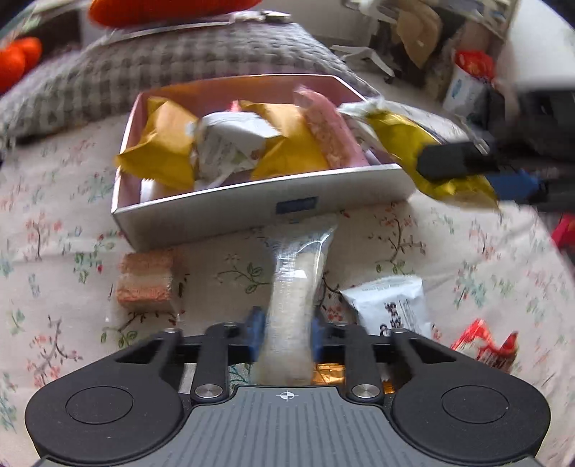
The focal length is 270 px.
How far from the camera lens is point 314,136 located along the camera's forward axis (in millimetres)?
211

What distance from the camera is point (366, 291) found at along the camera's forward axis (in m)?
0.169

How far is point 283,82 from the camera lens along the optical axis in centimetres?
28.8

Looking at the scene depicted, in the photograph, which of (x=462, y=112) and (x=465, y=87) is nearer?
(x=465, y=87)

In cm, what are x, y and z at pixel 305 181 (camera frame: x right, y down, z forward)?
(1.2, -4.5, 17.6)

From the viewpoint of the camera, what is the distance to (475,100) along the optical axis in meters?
1.130

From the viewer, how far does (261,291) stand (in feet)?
0.577

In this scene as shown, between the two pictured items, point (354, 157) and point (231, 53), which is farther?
point (231, 53)

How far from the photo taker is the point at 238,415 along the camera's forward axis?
0.052 metres

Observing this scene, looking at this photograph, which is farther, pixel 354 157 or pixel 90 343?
pixel 354 157

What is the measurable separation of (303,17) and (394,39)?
0.761 meters

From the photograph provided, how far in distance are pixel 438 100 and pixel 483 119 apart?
1.373 feet

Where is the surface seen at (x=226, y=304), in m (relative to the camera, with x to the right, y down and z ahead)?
(-0.040, 0.036, 0.167)

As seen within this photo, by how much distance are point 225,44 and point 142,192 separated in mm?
256

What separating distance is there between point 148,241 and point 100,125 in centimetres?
23.2

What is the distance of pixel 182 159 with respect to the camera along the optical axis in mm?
190

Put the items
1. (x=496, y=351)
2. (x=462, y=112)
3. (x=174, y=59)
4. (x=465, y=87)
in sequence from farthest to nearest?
(x=462, y=112) > (x=465, y=87) > (x=174, y=59) > (x=496, y=351)

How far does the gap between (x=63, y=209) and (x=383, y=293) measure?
28.2cm

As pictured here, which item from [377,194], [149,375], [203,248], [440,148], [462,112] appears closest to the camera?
[149,375]

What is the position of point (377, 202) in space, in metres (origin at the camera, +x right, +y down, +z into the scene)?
(0.079, -0.041, 0.228)

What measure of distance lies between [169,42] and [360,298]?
1.359 feet

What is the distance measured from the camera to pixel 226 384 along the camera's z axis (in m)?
0.064

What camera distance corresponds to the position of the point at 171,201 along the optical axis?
0.151m
